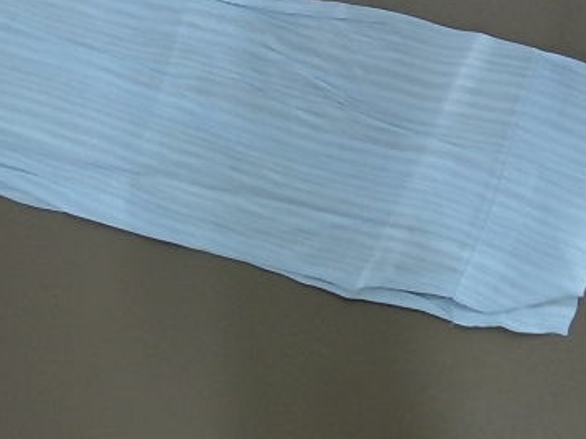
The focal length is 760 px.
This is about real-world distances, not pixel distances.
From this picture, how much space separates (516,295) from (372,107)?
0.10m

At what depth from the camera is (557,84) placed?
0.999 ft

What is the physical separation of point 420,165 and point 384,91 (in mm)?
35

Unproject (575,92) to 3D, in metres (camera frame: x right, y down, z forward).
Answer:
(0.116, -0.052, 0.303)

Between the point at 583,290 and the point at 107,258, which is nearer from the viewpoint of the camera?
the point at 583,290

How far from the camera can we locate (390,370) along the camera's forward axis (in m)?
0.32

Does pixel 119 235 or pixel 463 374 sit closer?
pixel 463 374

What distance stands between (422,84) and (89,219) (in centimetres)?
15.6

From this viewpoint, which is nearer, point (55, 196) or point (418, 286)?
point (418, 286)

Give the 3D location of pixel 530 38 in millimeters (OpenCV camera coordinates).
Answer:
(99, -76, 307)

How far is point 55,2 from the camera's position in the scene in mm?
345

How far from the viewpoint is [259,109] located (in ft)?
1.08

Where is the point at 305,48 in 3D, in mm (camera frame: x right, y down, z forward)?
(5, -73, 324)

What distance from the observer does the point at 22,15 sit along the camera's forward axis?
1.141 ft

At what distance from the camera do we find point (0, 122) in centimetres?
35.1

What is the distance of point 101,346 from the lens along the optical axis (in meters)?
0.35

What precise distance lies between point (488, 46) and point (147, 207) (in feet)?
0.53

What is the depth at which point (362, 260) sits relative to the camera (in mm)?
322

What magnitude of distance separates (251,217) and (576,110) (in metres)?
0.14

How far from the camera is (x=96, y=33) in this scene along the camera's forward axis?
13.47 inches

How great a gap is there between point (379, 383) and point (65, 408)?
140mm
